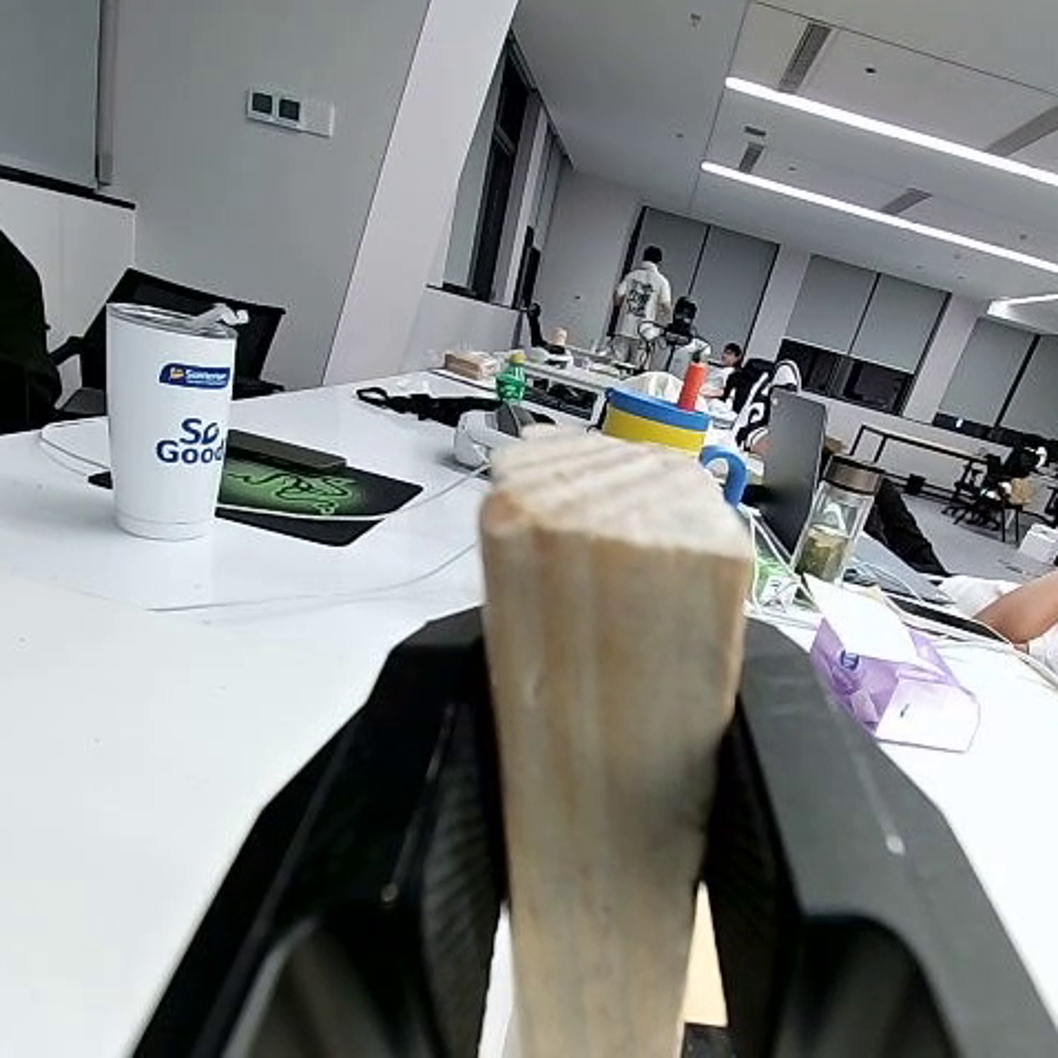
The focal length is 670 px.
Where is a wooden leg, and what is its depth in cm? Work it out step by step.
Location: (614, 704)
Opposite edges: (499, 745), (718, 745)
Size in the image = 718 − 499 = 219 px
Physical size ≈ 2.2 cm
Depth = focal length × physical size ÷ size in the image = 670 × 2.2 ÷ 219 = 6.7 cm
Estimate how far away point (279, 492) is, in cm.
71.3
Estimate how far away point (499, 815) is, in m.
0.072
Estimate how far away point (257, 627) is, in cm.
45.4
